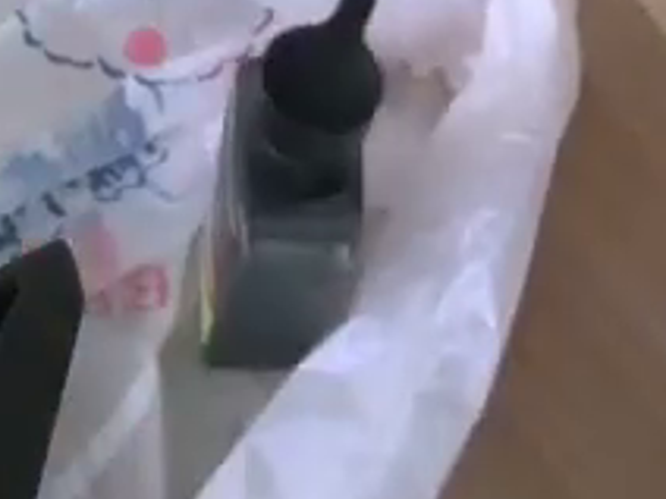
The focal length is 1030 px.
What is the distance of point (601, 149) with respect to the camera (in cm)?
43.8

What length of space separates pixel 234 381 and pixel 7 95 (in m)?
0.12

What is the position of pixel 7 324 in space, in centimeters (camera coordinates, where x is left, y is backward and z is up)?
(3.2, -10.3, -0.8)

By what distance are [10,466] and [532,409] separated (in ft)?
0.99

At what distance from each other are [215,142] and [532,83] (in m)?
0.13

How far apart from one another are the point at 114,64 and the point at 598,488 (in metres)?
0.23

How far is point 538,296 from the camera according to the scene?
0.40m

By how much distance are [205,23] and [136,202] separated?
2.68 inches

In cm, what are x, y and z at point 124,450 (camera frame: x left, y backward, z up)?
(6.7, -33.4, -6.5)

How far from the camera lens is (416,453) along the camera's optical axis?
27.9 cm

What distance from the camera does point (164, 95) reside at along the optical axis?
37.8 centimetres

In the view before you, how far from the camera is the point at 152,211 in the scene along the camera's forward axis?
1.240 feet

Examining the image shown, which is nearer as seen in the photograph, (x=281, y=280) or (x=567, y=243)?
(x=281, y=280)

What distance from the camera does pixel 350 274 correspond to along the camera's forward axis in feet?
0.95

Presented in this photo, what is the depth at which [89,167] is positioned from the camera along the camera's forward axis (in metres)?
0.37

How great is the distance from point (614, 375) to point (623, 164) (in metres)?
0.10

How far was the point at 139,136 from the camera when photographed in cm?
37.9

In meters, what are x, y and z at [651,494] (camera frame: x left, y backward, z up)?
(-0.121, -0.375, -0.093)

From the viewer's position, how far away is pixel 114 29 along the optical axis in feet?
1.19
